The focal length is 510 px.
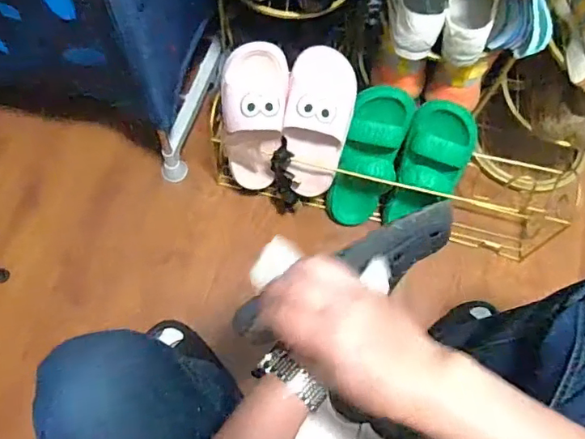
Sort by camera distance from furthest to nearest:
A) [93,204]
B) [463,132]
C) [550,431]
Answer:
[93,204] → [463,132] → [550,431]

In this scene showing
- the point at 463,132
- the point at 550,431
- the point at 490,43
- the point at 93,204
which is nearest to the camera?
the point at 550,431

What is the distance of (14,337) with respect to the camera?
0.888 metres

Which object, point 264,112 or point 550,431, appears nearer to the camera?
point 550,431

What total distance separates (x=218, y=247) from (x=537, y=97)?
2.113ft

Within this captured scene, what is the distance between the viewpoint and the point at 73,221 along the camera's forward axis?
3.213 ft

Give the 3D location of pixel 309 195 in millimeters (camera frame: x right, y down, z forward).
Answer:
(31, -43, 933)

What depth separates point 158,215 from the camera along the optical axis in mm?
1011

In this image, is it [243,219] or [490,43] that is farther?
[243,219]

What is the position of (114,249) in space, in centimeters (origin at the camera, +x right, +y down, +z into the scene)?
(-34.5, 5.7, 98.7)

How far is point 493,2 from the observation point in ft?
2.400

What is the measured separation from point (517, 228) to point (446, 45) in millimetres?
438

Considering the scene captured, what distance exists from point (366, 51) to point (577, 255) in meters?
0.578

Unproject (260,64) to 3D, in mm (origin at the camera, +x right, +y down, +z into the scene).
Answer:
(-51, -243, 805)

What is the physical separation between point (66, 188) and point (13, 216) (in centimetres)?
10.8

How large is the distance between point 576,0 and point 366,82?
34.1cm

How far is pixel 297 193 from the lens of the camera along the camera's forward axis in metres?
0.927

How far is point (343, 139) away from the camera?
855mm

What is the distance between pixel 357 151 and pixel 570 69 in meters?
0.336

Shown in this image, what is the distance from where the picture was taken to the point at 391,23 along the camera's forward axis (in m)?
0.780

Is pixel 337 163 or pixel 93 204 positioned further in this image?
pixel 93 204

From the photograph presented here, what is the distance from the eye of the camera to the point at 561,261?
1.020 m

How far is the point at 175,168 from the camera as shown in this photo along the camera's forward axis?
3.216 ft
